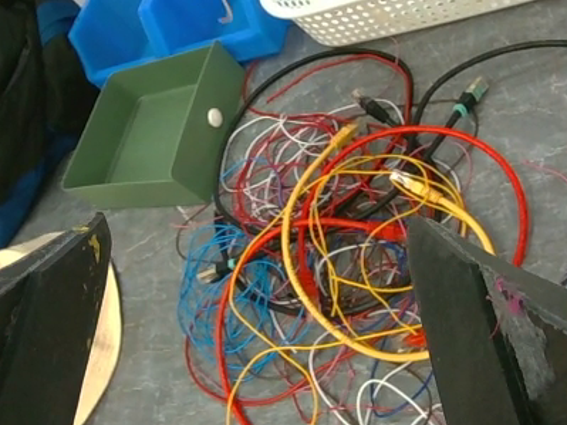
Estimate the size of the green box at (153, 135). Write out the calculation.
Actual size: about 19.9 cm
Edge pixels: (133, 207), (177, 54)
Apparent size = sqrt((177 - 133)^2 + (207 - 54)^2) = 159 px
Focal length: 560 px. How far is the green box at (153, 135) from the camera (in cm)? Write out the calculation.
Distance = focal length * actual size / apparent size = 560 * 19.9 / 159 = 70.1 cm
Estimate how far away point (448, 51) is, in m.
0.537
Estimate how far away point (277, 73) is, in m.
0.650
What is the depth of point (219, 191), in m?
0.607
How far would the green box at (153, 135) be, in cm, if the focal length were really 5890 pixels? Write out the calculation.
Distance = focal length * actual size / apparent size = 5890 * 19.9 / 159 = 737.2 cm
